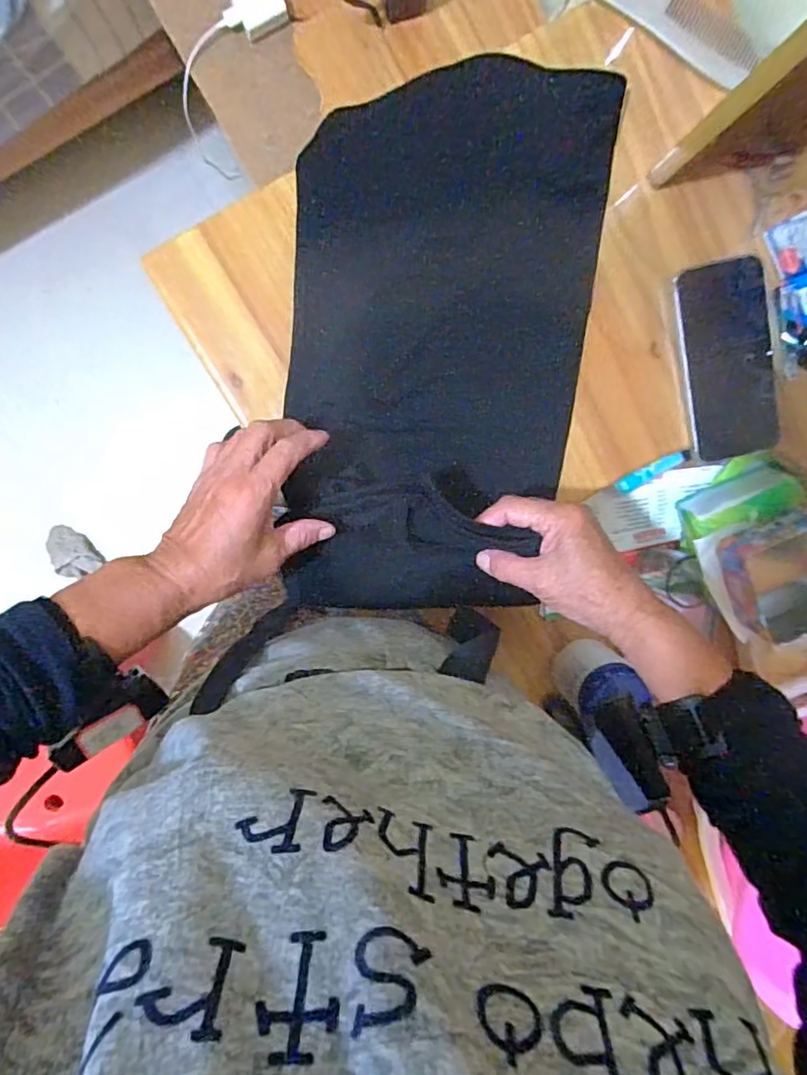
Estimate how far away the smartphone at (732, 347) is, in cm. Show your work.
Edges: (717, 261), (737, 456)
Actual size across the view ≈ 16.9 cm
Size in pixels = √((737 - 717)² + (456 - 261)²) = 196 px
Focal length ≈ 580 px
Depth = focal length × actual size / size in pixels = 580 × 16.9 / 196 = 50.0 cm
